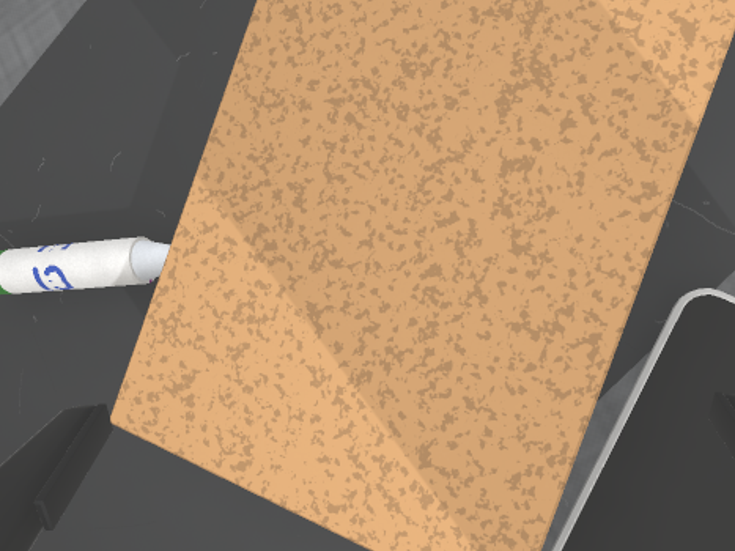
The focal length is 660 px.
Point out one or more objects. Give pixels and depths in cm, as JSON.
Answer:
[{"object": "box", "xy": [435, 218], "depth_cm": 17.6}, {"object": "marker", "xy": [73, 266], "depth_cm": 25.3}, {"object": "phone", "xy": [686, 509], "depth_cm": 19.0}]

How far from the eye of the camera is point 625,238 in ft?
0.527

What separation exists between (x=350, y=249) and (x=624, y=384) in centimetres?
10.0

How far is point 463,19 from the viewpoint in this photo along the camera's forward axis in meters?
0.178

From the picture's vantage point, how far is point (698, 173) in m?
0.204

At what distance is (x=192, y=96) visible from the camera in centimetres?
26.4

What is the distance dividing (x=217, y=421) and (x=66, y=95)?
169 mm

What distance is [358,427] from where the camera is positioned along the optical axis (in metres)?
0.178

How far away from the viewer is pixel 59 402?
27.2 centimetres

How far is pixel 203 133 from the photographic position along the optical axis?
10.29 inches

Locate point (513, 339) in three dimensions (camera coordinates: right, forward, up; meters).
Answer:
(0.038, 0.167, -0.016)

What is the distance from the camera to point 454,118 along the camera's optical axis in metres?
0.177

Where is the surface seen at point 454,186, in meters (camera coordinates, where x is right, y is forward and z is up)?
(0.023, 0.175, 0.024)

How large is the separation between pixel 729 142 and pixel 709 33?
5.6 cm
